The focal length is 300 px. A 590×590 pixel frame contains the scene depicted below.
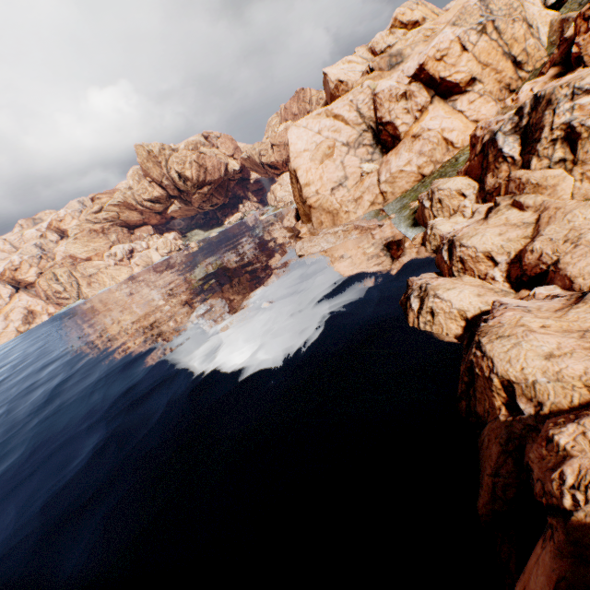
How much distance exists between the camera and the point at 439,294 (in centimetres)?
1792

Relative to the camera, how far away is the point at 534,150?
836 inches

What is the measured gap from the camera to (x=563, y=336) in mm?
9523

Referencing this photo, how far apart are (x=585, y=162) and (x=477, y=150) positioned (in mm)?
10494

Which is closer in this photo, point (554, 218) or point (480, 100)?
point (554, 218)

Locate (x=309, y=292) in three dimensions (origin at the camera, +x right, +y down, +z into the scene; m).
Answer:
(1.52, -0.25, 31.45)

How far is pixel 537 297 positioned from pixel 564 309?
355 centimetres

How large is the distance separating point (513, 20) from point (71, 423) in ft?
262

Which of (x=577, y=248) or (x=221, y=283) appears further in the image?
(x=221, y=283)

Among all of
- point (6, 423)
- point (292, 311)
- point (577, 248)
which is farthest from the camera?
point (6, 423)

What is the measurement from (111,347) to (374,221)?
44.0 m

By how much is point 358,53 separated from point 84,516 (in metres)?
93.4

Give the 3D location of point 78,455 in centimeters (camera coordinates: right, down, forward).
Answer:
(-1629, 1212, 2223)

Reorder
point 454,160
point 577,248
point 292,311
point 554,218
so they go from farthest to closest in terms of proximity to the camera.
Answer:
1. point 454,160
2. point 292,311
3. point 554,218
4. point 577,248

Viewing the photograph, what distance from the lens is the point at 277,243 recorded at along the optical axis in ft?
199

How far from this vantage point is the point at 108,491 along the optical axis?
1755cm

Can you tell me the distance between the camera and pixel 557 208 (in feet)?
56.6

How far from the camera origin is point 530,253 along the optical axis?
15.9m

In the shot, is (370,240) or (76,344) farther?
(76,344)

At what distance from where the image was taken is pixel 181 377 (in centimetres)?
2652

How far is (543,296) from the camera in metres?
14.1

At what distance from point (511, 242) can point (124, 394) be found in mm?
33765

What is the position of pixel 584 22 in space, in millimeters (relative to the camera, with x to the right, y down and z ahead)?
(36585, -34485, 37344)
